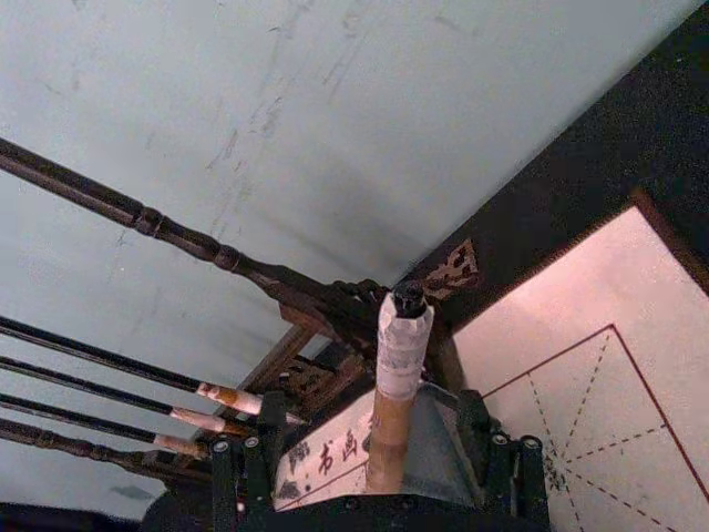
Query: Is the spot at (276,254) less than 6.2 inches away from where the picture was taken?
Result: no
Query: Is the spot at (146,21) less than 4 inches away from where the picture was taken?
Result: no
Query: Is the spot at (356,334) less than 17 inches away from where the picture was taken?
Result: yes
